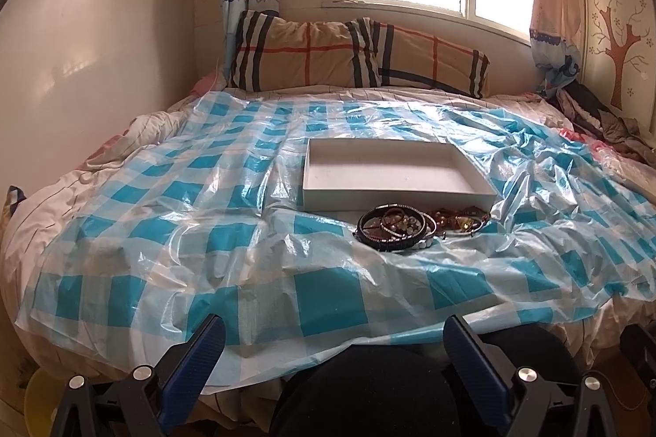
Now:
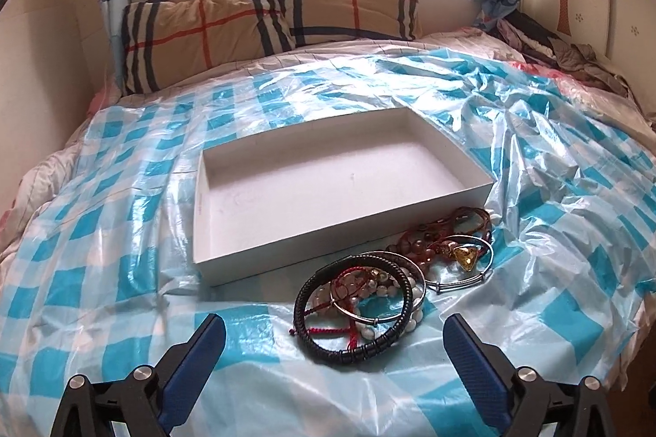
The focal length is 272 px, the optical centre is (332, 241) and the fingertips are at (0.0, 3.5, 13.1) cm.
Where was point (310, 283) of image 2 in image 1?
[370, 213]
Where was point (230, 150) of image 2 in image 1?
[328, 145]
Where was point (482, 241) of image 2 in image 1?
[478, 220]
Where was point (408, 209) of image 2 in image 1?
[436, 195]
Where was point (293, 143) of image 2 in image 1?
[371, 152]
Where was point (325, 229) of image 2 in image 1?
[383, 191]
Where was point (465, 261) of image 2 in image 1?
[464, 226]
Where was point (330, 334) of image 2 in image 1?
[376, 237]
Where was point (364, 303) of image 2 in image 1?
[399, 229]
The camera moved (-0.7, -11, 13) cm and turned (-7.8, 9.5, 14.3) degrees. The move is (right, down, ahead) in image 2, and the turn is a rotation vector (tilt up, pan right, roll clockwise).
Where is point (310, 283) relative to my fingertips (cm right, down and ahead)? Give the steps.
In image 1: (370, 213)
Lens distortion: small
With the camera's turn undone = (370, 213) rotated by (7.8, -9.5, -14.3) degrees = (313, 172)
Parallax in y = 172 − 283 = -111 px
Pixels from centre = 172 − 241 = -69 px
Depth = (focal length × move down − pixels from centre × move ahead) ÷ parallax = (272 × (-11) − (-69) × 13) ÷ (-111) = (-2992 − (-897)) ÷ (-111) = -2095 ÷ (-111) = 18.9 cm
Right of the camera = (x − centre x) × depth ÷ focal length = (310 − 332) × 18.9 ÷ 272 = -1.5 cm
Down from the camera = (y − centre y) × depth ÷ focal length = (283 − 241) × 18.9 ÷ 272 = 2.9 cm
From the fingertips = (right, down, depth) − fingertips = (-1.5, 2.9, 18.9) − (0.0, 3.5, 13.1) = (-1.5, -0.6, 5.8) cm
Between the fingers? no
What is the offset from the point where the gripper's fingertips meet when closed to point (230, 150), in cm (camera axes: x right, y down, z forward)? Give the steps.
In image 1: (328, 145)
Lens distortion: small
With the camera's turn undone = (328, 145) rotated by (7.8, -9.5, -14.3) degrees = (250, 109)
Parallax in y = 109 − 150 = -41 px
Pixels from centre = 109 − 241 = -132 px
Depth = (focal length × move down − pixels from centre × move ahead) ÷ parallax = (272 × (-11) − (-132) × 13) ÷ (-41) = (-2992 − (-1716)) ÷ (-41) = -1276 ÷ (-41) = 31.1 cm
Right of the camera ≈ -12.7 cm
Down from the camera ≈ -11.3 cm
From the fingertips = (right, down, depth) − fingertips = (-12.7, -11.3, 31.1) − (0.0, 3.5, 13.1) = (-12.7, -14.8, 18.0) cm
Between the fingers? no
